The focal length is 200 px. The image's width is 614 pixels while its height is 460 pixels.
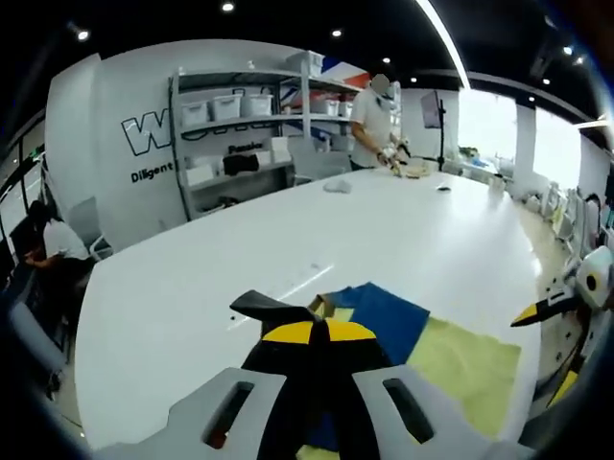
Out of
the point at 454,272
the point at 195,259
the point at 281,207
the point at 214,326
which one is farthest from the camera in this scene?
the point at 281,207

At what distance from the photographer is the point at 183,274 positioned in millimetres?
462

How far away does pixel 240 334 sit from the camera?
31.3cm

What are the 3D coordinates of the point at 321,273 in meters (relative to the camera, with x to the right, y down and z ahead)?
(0.024, 0.100, 0.463)

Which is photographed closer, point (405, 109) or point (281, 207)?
point (281, 207)

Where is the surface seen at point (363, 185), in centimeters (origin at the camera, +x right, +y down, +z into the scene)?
(28.9, -25.1, 109.6)

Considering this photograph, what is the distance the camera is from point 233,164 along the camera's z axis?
186.0cm

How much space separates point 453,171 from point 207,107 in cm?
339.3

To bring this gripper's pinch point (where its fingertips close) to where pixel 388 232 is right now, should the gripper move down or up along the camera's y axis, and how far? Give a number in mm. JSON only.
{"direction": "up", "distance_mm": 44}

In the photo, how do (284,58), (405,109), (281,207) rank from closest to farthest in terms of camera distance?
(281,207) → (284,58) → (405,109)

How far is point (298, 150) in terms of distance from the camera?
1.883 m

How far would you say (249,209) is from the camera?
84.5cm

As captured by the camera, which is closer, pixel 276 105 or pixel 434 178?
pixel 434 178

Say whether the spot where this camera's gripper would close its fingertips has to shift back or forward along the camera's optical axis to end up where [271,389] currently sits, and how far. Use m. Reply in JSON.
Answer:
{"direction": "back", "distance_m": 0.077}

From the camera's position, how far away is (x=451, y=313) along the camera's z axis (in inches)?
12.21

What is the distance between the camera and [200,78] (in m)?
1.361

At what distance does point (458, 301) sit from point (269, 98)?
2305mm

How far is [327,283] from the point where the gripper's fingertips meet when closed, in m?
0.317

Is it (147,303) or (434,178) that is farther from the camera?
(434,178)

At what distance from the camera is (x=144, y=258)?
0.526 metres

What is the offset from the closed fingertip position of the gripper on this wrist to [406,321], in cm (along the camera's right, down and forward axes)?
(17.2, 11.2, 18.5)

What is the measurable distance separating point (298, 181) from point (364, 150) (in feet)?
2.247

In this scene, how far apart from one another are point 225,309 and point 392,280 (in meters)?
0.364

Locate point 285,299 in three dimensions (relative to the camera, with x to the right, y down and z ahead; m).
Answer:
(-0.053, 0.140, 0.394)

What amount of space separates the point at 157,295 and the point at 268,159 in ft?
6.791

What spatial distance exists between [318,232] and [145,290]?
548mm

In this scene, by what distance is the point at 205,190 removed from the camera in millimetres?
2153
